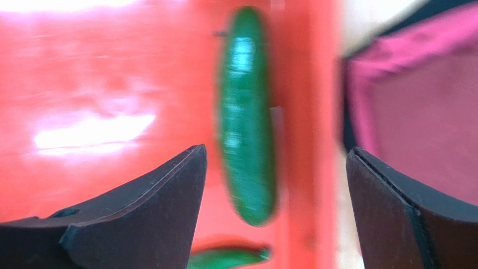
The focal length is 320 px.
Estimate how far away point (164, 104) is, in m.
0.25
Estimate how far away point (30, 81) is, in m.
0.23
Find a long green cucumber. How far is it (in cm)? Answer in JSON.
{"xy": [246, 114], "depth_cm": 22.4}
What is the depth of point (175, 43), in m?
0.24
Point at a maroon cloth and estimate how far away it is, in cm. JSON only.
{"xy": [472, 129], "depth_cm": 27.2}
